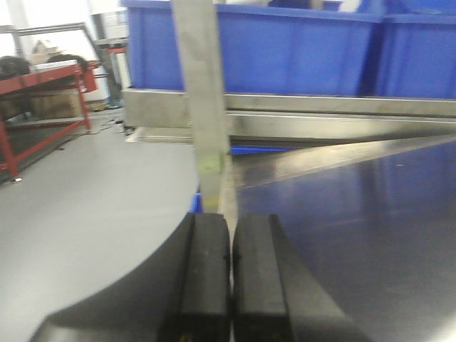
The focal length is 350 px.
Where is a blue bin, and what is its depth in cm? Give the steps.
Position in the image: (417, 68)
Edges: (415, 97), (417, 14)
Size in the image = sqrt((417 - 415)^2 + (97 - 14)^2) = 83 px
Real size ≈ 15.1 cm
Distance from the camera = focal length * real size / size in the image = 350 * 15.1 / 83 = 63.7 cm
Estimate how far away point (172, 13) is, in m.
0.634
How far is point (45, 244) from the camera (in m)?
1.761
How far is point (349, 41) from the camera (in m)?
0.649
